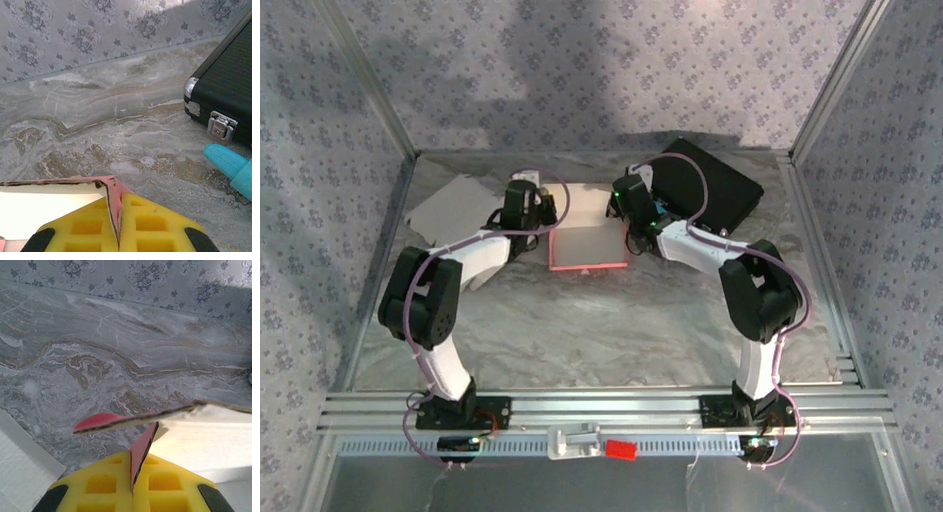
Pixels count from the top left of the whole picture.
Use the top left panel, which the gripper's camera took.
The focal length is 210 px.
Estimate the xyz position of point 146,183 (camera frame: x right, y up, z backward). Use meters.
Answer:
(0.023, -0.066, -0.241)

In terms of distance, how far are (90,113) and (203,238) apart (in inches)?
10.90

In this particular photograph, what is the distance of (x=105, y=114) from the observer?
0.310m

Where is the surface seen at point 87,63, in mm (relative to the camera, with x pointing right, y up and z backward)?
(-75, 122, -403)

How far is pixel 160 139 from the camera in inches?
10.51

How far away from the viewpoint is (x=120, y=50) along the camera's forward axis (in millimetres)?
385

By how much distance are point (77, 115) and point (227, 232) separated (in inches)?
9.52

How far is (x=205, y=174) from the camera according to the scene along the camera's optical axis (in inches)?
9.09

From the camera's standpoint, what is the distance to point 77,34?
35.6cm

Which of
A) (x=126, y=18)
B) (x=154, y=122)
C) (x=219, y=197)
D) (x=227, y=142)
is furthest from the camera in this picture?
(x=126, y=18)

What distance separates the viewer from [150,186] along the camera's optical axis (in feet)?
0.785

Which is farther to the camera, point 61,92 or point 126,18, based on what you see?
point 61,92

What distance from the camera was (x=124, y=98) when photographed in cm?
31.8

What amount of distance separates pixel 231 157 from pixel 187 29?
249 mm

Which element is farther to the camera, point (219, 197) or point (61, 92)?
point (61, 92)

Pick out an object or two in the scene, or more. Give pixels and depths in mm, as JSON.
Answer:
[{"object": "teal marker", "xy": [250, 179], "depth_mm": 177}]

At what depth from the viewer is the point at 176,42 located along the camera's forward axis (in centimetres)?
36.9

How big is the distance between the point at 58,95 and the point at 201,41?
10.07 inches
